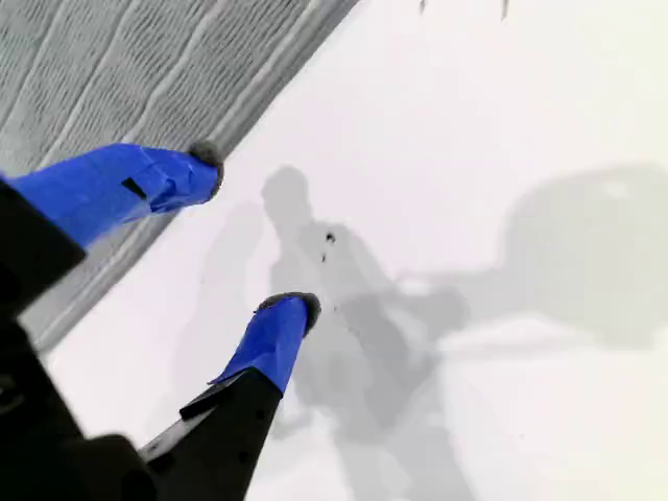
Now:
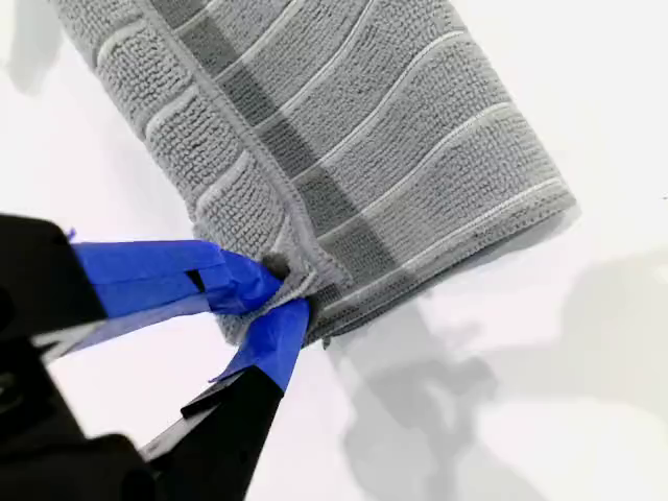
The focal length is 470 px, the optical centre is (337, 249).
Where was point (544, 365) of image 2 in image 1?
[180, 393]
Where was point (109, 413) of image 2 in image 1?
out of view
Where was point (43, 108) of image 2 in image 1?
out of view
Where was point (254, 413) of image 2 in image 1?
on the gripper
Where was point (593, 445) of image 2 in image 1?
hidden
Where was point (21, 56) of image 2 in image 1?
out of view
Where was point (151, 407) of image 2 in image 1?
out of view
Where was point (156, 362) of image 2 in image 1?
out of view
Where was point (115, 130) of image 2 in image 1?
out of view
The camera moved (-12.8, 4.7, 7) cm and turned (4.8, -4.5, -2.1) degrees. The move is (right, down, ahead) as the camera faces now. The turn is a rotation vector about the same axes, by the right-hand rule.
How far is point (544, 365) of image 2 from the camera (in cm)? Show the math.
In image 1: (180, 393)
Lens distortion: small
Corrected for the turn = (180, 393) rotated by (-4.8, 4.5, 2.1) degrees = (210, 428)
Parallax in x = 210 - 544 = -334 px
Pixels from centre = 210 - 337 = -127 px
Depth = (focal length * move right - pixels from centre * move ahead) / parallax = (470 * (-12.8) - (-127) * 7) / (-334) = (-6016 - (-889)) / (-334) = -5127 / (-334) = 15.4 cm
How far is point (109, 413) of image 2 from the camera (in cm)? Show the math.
In image 1: out of view, so can't triangulate
Estimated depth: about 29.6 cm
